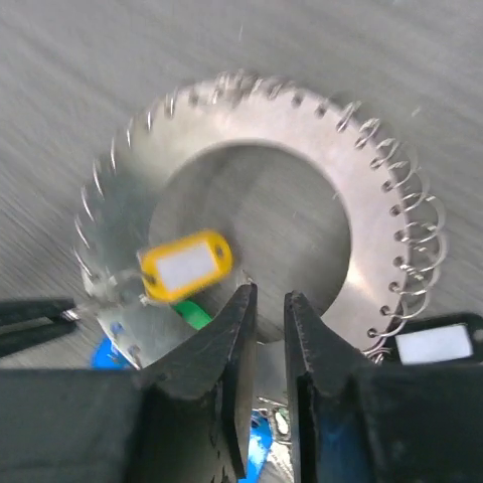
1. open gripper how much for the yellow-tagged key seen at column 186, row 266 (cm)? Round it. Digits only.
2
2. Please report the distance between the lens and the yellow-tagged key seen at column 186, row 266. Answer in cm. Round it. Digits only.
17
